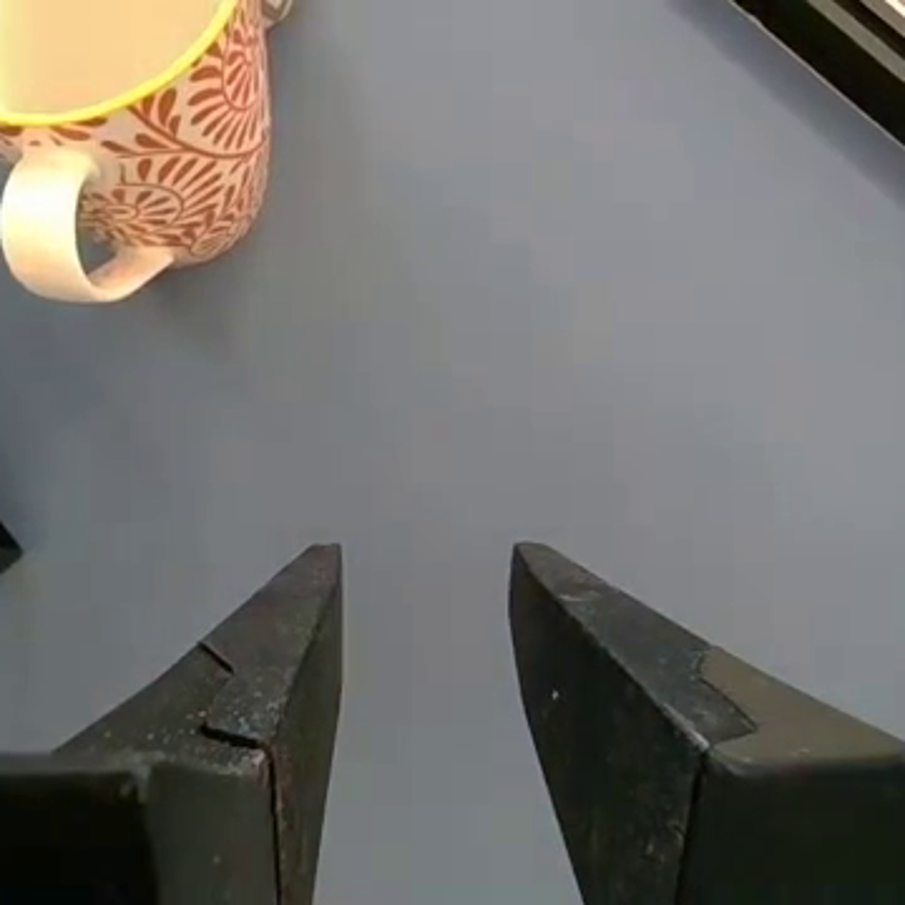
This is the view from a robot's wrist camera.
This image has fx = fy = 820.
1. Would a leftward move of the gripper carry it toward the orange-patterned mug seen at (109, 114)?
Yes
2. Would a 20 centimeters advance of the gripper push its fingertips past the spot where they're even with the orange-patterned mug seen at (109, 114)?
Yes
